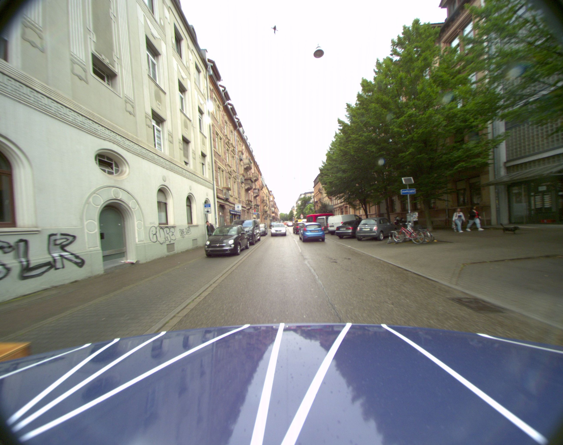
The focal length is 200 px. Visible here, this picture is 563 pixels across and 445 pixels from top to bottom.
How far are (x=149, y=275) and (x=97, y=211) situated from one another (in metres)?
2.74

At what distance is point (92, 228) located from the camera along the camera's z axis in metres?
6.41

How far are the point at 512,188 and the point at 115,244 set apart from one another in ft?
69.7

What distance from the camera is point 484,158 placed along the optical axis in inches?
433

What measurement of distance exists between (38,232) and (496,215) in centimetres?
2160

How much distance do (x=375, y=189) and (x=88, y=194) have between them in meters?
16.7

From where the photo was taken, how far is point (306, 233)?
560 inches

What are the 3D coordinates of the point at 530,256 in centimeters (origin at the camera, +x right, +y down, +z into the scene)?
(806, 103, 642)

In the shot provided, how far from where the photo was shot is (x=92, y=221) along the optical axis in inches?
252

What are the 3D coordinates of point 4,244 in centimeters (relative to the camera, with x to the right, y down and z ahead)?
(-615, 43, 437)

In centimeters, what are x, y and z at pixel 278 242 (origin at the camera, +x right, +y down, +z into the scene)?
(-32, 146, 1609)

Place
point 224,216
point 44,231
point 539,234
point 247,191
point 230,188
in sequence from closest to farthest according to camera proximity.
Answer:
1. point 44,231
2. point 539,234
3. point 224,216
4. point 230,188
5. point 247,191

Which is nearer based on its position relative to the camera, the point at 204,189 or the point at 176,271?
the point at 176,271

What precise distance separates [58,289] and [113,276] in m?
1.58

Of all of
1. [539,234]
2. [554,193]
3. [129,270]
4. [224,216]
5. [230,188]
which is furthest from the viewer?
[230,188]

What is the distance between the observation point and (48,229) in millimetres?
5219

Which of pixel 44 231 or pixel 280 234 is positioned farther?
pixel 280 234

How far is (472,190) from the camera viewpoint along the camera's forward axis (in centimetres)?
1466

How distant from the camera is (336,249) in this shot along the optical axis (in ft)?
37.7

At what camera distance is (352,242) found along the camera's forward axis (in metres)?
14.0

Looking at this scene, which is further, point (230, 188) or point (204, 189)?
point (230, 188)

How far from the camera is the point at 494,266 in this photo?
5804 millimetres

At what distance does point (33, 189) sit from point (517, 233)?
745 inches
